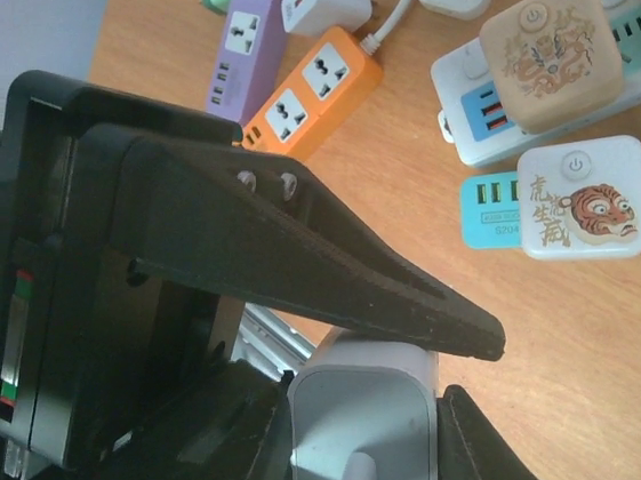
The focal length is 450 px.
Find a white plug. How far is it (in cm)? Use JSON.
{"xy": [318, 4], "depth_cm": 31.9}
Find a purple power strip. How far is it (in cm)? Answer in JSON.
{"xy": [255, 36], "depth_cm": 38.6}
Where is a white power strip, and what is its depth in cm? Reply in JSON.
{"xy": [486, 141], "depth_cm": 29.3}
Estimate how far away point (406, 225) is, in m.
0.357
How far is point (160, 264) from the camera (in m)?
0.086
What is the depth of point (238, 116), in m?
0.400
